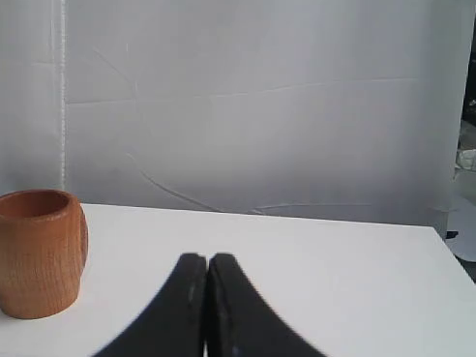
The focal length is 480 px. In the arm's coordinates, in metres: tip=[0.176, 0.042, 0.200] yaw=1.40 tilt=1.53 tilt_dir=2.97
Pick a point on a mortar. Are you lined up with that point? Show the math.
Mortar: pixel (34, 252)
Where the gripper would land if lowered straight down: below the picture
Offset right in the picture: about -0.152 m
Offset up in the picture: about 0.291 m
Picture right, in the arm's axes = (cos(yaw), sin(yaw)) = (cos(1.40), sin(1.40)) = (0.170, 0.985)
Picture up, in the arm's axes = (-sin(yaw), cos(yaw)) = (-0.985, 0.170)
Move = offset right * picture right + offset up * picture up = -0.152 * (0.170, 0.985) + 0.291 * (-0.985, 0.170) = (-0.312, -0.100) m
Target = tip + move = (0.176, 0.042) + (-0.312, -0.100) = (-0.136, -0.058) m
Length of the move = sqrt((-0.312)^2 + (-0.100)^2) = 0.328 m
Lined up (within 0.02 m)? 0.328 >= 0.02, so no
